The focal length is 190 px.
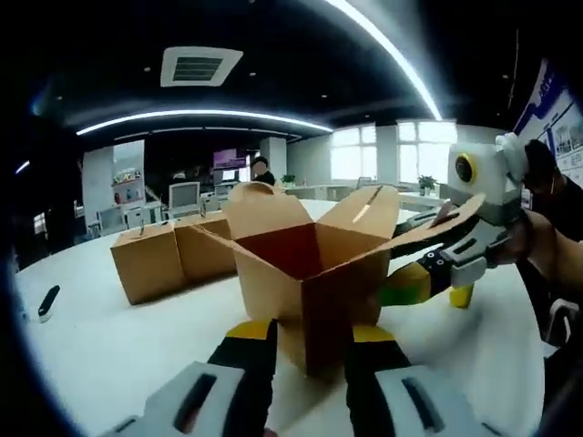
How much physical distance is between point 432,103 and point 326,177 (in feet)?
12.377

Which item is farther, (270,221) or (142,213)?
(142,213)

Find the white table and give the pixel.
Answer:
[109,347]

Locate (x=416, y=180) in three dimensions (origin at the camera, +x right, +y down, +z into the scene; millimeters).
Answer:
(2658, -1282, 3938)

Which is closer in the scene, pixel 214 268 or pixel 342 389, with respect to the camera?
pixel 342 389

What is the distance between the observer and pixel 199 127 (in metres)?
3.954

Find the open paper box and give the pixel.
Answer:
[314,273]

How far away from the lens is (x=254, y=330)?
93mm

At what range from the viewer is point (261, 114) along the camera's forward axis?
362.6 cm

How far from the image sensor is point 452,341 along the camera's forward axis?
117 mm

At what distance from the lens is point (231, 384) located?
4.7cm

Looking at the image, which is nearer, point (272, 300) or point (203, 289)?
point (272, 300)

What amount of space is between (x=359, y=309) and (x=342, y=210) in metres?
0.118

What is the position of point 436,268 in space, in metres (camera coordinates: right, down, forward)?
(0.092, 0.024, 0.111)

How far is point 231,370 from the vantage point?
0.055 m

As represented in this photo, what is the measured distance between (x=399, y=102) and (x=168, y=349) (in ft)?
14.877

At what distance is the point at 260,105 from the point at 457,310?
419.3cm

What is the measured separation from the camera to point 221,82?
187.1 cm

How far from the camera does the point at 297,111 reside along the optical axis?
378.9 cm
